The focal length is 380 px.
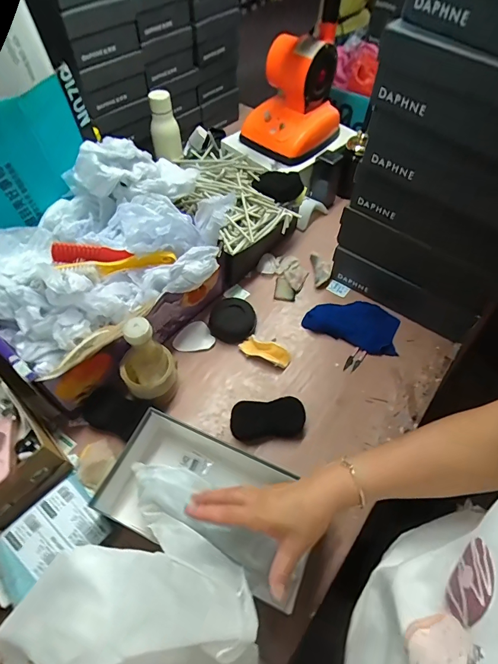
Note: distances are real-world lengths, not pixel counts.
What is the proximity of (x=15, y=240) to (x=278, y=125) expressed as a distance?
60.7cm

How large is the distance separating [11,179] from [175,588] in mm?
646

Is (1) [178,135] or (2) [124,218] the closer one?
(2) [124,218]

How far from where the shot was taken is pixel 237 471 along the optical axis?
0.63 m

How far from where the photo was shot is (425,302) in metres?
0.77

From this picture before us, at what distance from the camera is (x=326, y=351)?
0.75 meters

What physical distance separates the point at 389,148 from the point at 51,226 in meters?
0.57

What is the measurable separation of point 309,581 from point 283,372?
335 mm

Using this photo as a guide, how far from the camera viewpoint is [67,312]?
602mm

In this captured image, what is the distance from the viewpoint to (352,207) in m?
0.71

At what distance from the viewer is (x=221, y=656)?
1.039ft

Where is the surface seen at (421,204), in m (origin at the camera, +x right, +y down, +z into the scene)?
(0.285, -0.210, 0.631)

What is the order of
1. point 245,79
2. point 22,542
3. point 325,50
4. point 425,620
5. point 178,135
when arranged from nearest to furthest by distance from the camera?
point 425,620, point 22,542, point 325,50, point 178,135, point 245,79

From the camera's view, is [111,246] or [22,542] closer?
[22,542]

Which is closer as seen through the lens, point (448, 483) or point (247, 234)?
point (448, 483)

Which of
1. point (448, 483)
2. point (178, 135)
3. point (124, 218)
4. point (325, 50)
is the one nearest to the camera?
point (448, 483)

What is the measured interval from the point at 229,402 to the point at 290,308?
24.2cm

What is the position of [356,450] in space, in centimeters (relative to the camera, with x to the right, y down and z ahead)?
(18.4, 20.4, 65.6)

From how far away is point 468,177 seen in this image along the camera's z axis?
0.54 meters

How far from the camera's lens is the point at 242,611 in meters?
0.36

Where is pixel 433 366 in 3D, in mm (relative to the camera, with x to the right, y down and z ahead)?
(358, 66, 743)

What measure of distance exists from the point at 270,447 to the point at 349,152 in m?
0.70

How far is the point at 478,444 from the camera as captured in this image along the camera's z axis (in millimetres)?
368
